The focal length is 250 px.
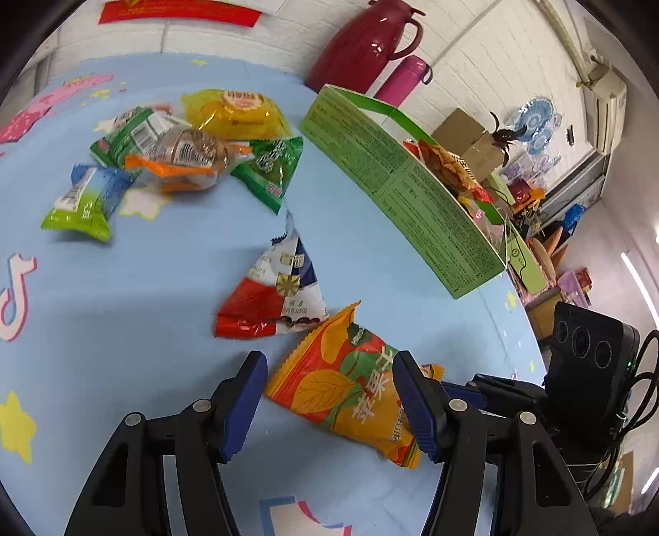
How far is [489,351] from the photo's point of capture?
25.1cm

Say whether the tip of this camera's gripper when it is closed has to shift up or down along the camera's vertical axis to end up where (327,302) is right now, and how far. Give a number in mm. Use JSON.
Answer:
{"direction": "up", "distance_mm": 27}

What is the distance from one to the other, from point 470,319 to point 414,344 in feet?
0.381

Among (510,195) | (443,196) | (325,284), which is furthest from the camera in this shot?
(510,195)

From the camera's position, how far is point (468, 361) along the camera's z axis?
0.219 meters

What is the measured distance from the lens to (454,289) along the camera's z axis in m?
0.251

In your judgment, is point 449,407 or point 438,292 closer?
point 449,407

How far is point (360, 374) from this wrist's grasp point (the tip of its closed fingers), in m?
0.020

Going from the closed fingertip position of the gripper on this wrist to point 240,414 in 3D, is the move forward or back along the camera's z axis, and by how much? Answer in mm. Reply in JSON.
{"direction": "back", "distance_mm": 52}

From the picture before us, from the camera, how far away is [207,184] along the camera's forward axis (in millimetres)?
138

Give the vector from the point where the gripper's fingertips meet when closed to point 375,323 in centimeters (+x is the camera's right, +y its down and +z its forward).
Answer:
(3.2, -1.1, 4.9)

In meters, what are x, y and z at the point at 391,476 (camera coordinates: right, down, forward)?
(0.038, 0.117, 0.125)

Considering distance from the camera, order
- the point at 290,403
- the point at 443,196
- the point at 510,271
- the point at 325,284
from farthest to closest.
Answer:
the point at 510,271, the point at 443,196, the point at 325,284, the point at 290,403

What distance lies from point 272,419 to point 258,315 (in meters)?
0.053

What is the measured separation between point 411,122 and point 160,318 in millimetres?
457

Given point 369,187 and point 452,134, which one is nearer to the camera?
point 369,187

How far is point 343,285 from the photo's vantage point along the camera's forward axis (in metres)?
0.181

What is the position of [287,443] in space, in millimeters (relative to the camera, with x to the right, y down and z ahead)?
(-22, 77, 110)

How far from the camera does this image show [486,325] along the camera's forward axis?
273 millimetres

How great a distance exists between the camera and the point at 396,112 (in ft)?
1.186

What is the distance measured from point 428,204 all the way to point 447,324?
4.69 inches

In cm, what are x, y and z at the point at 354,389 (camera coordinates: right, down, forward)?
(1.3, 5.3, 12.9)

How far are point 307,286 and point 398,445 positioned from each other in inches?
4.10

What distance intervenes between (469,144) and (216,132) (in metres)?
0.800

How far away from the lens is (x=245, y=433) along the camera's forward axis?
7.9 centimetres

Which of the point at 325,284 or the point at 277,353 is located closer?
the point at 277,353

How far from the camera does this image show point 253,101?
18.6cm
